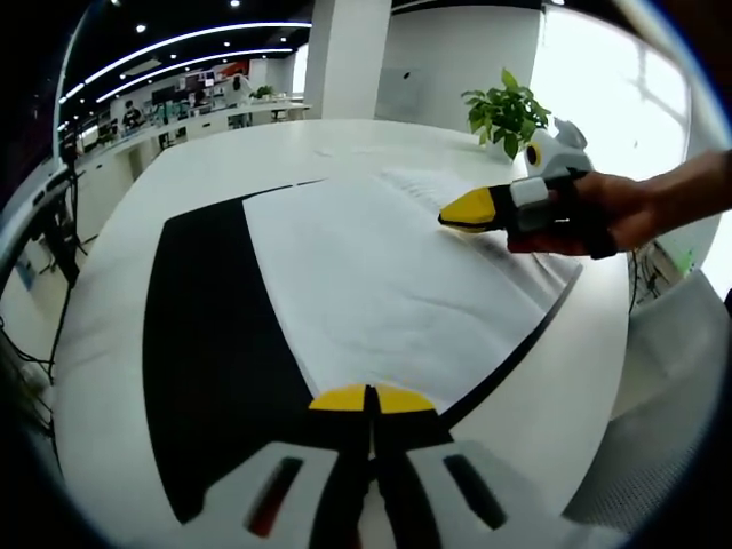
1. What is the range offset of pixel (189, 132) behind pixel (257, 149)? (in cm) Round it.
91
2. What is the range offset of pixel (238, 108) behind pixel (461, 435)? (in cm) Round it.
185
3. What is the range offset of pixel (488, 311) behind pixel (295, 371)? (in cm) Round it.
4
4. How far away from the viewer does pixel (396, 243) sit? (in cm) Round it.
22
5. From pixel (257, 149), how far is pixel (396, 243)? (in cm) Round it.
45
